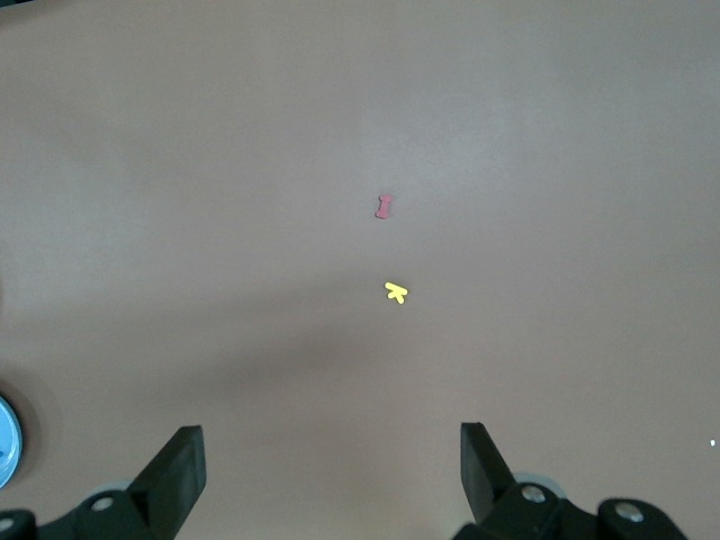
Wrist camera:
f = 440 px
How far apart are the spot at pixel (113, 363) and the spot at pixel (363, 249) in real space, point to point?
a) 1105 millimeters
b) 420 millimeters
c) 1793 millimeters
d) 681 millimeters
b) 420 millimeters
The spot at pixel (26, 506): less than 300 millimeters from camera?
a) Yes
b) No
b) No
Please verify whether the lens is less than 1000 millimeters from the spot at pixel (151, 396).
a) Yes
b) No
a) Yes
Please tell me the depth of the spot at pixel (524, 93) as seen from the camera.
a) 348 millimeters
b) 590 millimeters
b) 590 millimeters
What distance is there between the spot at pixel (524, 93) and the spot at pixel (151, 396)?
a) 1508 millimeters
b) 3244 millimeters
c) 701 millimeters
c) 701 millimeters
